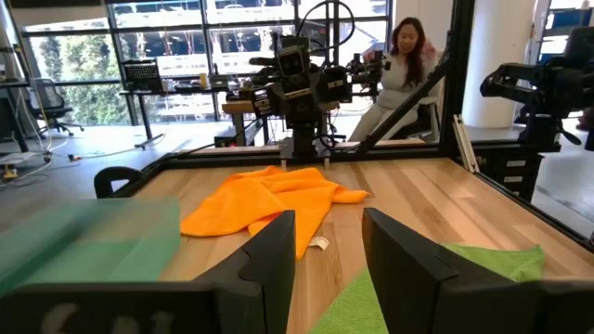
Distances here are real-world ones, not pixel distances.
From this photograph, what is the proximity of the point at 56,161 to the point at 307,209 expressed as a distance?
425.6 cm

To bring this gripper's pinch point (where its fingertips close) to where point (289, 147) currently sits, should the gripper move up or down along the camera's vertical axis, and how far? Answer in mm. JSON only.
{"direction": "up", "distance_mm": 83}

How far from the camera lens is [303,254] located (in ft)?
1.333

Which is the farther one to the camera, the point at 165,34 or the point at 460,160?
the point at 165,34

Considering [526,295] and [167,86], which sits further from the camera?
[167,86]

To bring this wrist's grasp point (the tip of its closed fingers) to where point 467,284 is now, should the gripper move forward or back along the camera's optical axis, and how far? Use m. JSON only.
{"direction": "back", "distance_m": 0.054}

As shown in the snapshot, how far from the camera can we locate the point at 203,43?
3.795 meters

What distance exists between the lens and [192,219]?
511mm

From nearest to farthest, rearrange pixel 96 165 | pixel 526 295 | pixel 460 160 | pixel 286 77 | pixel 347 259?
pixel 526 295 < pixel 347 259 < pixel 286 77 < pixel 460 160 < pixel 96 165

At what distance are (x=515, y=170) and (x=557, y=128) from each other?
0.133 meters

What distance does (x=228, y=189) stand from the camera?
556mm

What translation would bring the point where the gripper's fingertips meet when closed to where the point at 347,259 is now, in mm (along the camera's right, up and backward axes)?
(53, -98, -285)

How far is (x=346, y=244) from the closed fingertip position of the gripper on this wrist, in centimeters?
33.2

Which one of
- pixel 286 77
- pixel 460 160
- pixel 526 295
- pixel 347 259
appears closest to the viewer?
pixel 526 295

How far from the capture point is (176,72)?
390.4 cm

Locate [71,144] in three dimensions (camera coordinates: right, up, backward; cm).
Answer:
(-301.8, 34.2, -394.0)

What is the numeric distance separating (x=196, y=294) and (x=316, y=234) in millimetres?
430

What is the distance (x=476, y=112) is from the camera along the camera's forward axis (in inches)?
145.51

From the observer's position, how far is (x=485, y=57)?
350.4cm

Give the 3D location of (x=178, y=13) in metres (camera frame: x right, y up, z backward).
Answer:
(-1.505, 1.948, -3.705)

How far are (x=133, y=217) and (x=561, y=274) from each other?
0.579 meters

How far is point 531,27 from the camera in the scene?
3346 mm

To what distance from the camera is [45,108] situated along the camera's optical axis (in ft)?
12.853

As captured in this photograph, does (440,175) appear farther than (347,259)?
Yes

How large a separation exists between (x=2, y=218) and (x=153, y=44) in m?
2.542

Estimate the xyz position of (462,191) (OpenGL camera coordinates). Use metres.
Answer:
(0.317, -0.042, -0.581)

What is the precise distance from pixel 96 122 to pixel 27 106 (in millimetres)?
730
